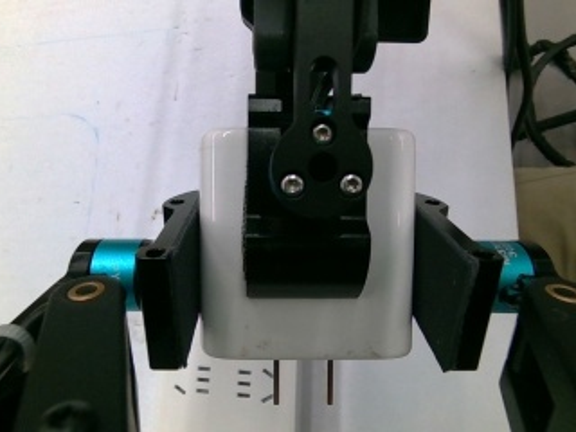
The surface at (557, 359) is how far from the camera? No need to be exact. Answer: 6 centimetres
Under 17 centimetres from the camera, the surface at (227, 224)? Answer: yep
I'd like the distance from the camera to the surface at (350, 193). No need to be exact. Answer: 8 centimetres
